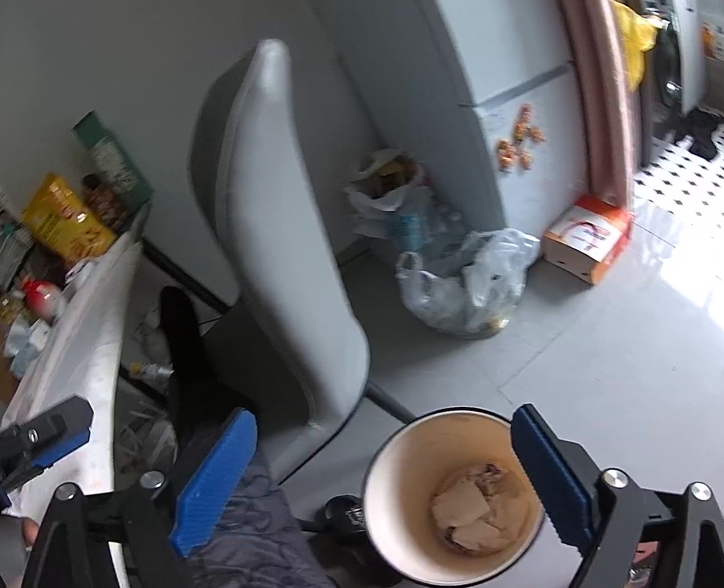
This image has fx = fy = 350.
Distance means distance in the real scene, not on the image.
The distance of the spot at (430,173) from the spot at (664,232) is about 844 millimetres.
The spot at (632,422) is at a depth of 580 millimetres.
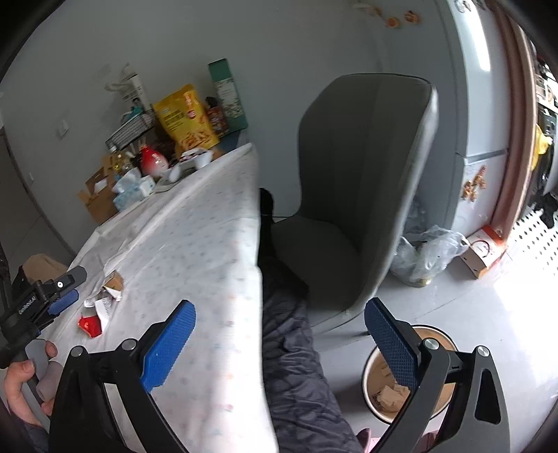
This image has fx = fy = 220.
The distance of the spot at (235,206) from the spot at (288,250) is about 313 millimetres.
The spot at (274,405) is at a depth of 220 millimetres.
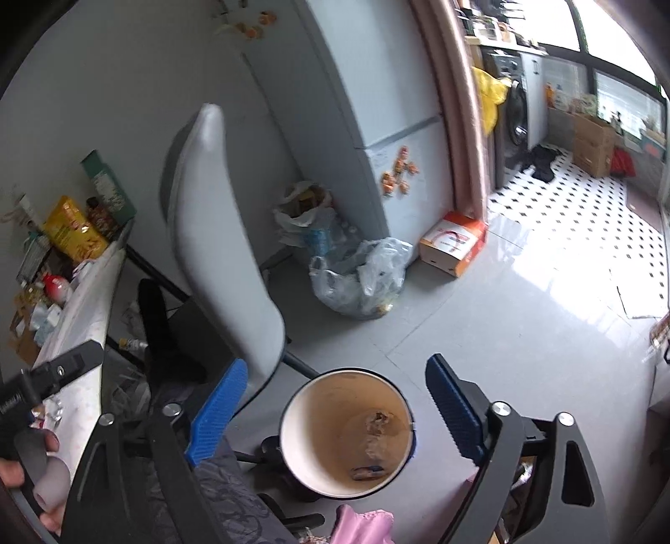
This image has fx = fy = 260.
The distance of the spot at (472,471) from the spot at (199,315) is about 892 millimetres.
The spot at (387,136) is at a depth of 692 millimetres.
